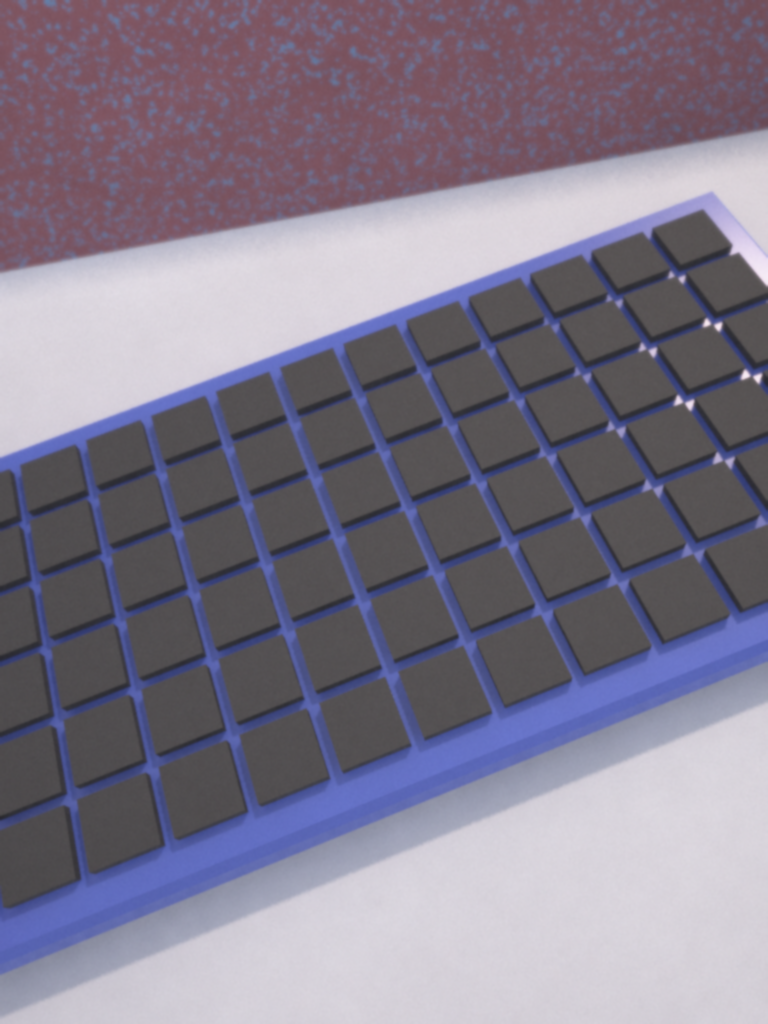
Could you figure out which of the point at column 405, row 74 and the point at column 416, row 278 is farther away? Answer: The point at column 405, row 74.
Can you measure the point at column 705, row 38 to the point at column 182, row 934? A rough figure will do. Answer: 16 inches.
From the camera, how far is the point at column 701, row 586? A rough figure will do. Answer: 8 inches.
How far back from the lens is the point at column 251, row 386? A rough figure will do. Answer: 9 inches.
